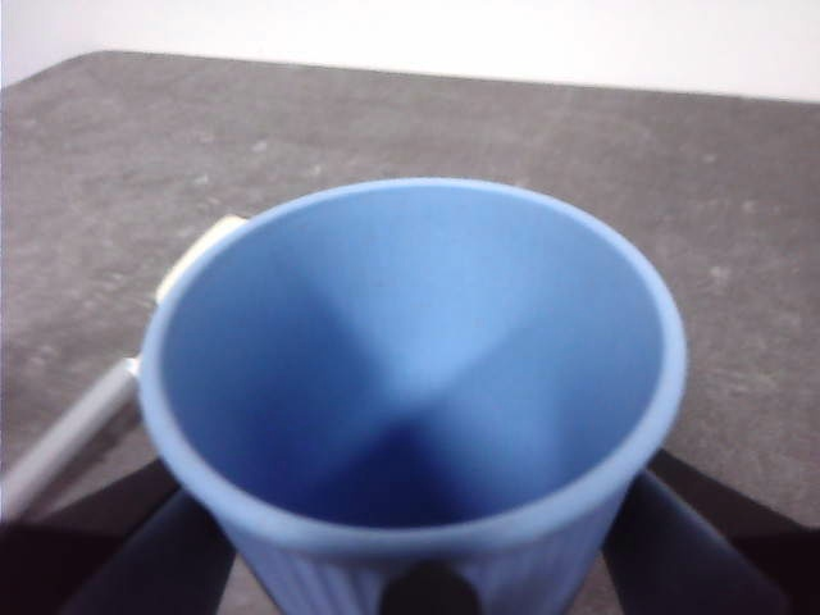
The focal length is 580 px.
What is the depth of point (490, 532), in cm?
6.0
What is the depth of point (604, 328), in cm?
10.0
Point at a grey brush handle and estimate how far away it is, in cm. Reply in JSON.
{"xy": [65, 442], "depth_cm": 29.5}
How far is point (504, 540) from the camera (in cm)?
6.0
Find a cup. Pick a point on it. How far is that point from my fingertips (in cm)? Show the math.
Where the fingertips would meet: at (419, 417), depth ≈ 13.4 cm
Cup: at (410, 373), depth ≈ 14.0 cm
Ahead = object depth - fingertip depth = 14.0 - 13.4 = 0.6 cm
Right of the fingertips ≈ -0.2 cm
Down from the fingertips ≈ -0.9 cm
Distance = √(ahead² + right² + down²) = √(0.6² + (-0.2)² + (-0.9)²) = 1.1 cm
